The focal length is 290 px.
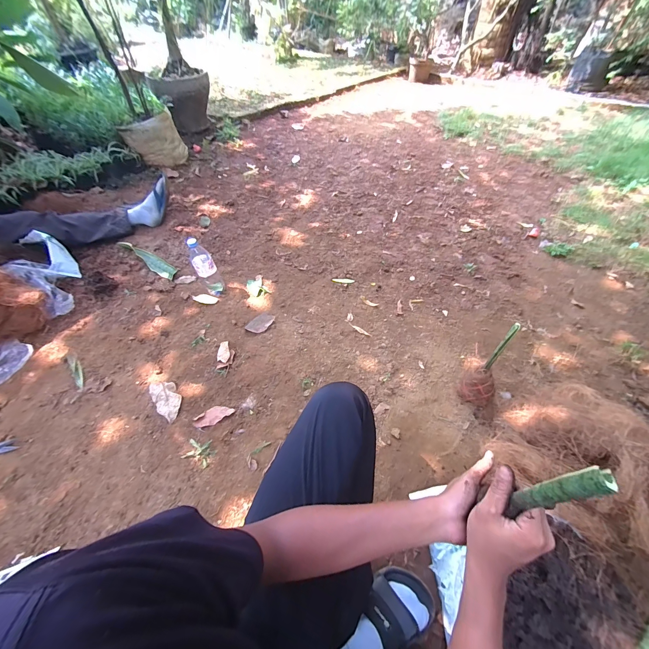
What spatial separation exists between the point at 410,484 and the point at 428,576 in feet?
0.544

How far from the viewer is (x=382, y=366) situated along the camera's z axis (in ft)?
2.964

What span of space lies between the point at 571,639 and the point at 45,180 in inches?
92.30

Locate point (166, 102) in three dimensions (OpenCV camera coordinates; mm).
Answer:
(-858, -1204, 1552)

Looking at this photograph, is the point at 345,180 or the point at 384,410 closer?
the point at 384,410

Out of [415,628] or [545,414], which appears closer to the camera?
[415,628]

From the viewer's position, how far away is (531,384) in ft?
2.720

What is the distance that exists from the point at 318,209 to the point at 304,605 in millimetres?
1491

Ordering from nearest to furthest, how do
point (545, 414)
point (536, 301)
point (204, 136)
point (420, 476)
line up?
point (545, 414) < point (420, 476) < point (536, 301) < point (204, 136)

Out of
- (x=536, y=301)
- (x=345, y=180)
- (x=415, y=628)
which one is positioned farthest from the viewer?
(x=345, y=180)

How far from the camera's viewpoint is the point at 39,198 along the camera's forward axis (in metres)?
1.379

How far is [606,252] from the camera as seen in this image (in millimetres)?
1235

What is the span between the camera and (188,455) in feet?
2.354

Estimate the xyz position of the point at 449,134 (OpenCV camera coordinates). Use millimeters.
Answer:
(892, -1358, 2049)

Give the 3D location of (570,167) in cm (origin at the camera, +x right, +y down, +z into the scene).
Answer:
(145.6, -92.8, 169.1)

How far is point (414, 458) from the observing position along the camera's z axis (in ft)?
2.364

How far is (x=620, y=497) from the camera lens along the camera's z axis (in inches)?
20.62

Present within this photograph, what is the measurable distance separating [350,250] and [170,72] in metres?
1.710

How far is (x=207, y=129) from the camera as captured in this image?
2057 mm

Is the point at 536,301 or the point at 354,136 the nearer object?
the point at 536,301

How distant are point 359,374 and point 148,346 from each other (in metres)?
0.714

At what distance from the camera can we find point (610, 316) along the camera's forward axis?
40.30 inches

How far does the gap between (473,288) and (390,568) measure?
95.4cm
